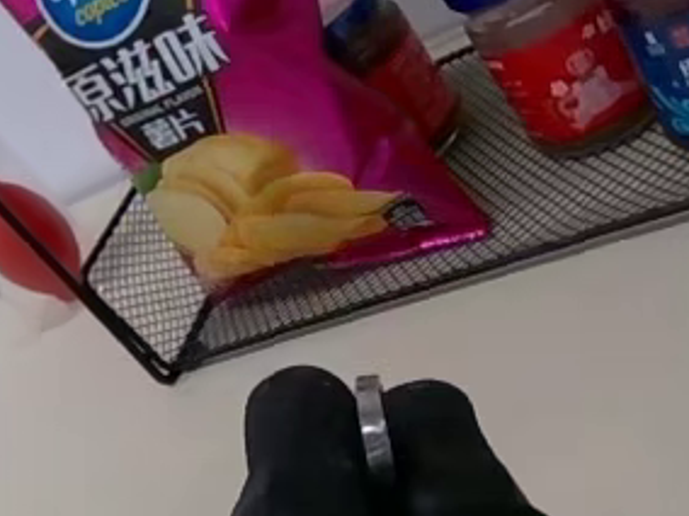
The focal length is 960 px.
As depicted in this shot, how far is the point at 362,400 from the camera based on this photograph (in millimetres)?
94

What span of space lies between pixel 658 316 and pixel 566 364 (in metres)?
0.03

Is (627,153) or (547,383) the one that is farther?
(627,153)

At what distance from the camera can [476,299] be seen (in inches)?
13.92

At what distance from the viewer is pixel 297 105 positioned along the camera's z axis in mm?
345

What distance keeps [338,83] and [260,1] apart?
0.130 feet

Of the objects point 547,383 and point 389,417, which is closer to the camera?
point 389,417

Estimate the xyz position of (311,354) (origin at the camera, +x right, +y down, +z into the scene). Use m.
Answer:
(-0.013, 0.039, 0.386)

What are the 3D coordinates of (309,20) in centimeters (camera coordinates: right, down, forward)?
(-1.3, -8.4, 34.9)

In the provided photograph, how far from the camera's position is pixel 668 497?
245 millimetres

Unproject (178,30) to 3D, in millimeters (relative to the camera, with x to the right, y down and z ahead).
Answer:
(-58, -79, 336)

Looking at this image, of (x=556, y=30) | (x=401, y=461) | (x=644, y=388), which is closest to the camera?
(x=401, y=461)

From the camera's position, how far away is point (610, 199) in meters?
0.35

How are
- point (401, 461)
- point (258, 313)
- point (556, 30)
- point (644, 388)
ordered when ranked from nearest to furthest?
point (401, 461), point (644, 388), point (556, 30), point (258, 313)

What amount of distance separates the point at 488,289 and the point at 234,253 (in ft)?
0.34

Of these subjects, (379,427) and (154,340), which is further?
(154,340)

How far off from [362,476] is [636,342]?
22.6 centimetres

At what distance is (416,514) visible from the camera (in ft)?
0.24

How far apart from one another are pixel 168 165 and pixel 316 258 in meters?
0.07

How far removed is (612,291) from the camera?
315mm

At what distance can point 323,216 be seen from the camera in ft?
1.20

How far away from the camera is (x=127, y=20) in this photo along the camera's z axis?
1.120 ft

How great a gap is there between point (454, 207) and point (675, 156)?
79mm
